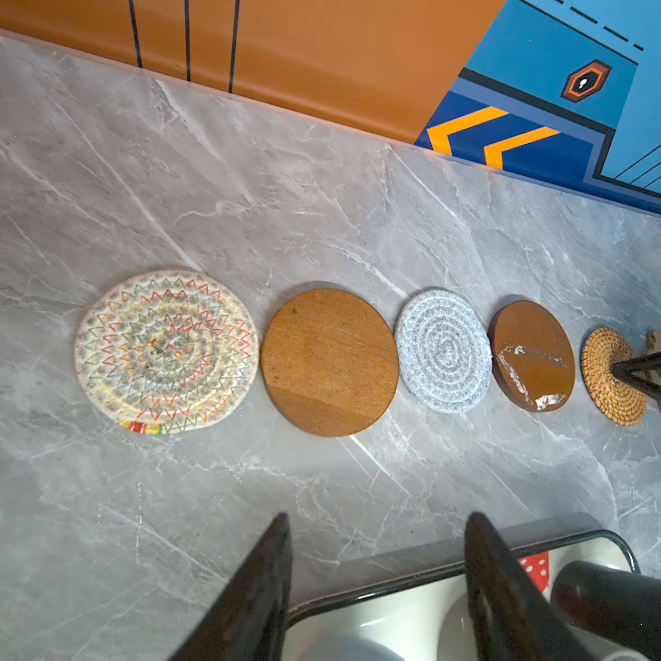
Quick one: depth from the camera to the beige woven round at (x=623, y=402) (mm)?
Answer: About 423 millimeters from the camera.
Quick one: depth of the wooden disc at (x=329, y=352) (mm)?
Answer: About 286 millimeters from the camera.
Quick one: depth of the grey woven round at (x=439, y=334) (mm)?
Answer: About 341 millimeters from the camera.
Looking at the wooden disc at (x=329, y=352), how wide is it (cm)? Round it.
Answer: Around 11 centimeters across.
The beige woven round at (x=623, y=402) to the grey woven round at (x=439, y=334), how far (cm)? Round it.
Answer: It comes to 25 centimeters.
